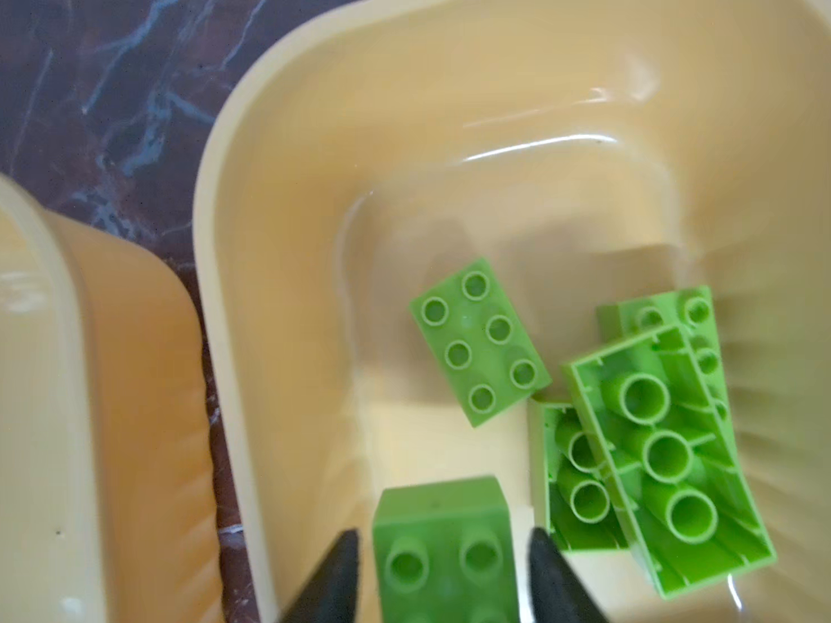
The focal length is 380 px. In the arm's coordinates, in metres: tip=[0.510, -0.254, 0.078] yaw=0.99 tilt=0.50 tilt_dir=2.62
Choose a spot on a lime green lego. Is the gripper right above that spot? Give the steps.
Lime green lego: at (446, 572)
Spot straight below the gripper: (439, 555)
Offset right in the image ≈ 0.002 m
Offset up in the image ≈ 0.002 m
Image right, in the arm's axes = (cos(yaw), sin(yaw)) = (cos(0.99), sin(0.99)) = (0.549, 0.836)
Image up, in the arm's axes = (-sin(yaw), cos(yaw)) = (-0.836, 0.549)
Move = offset right · image right + offset up · image up = 0.002 · (0.549, 0.836) + 0.002 · (-0.836, 0.549) = (-0.001, 0.003) m
New position = tip + move = (0.510, -0.254) + (-0.001, 0.003) = (0.509, -0.251) m
Length of the move = √((-0.001)² + 0.003²) = 0.003 m
Lined up (within 0.02 m)? 0.003 < 0.02, so yes
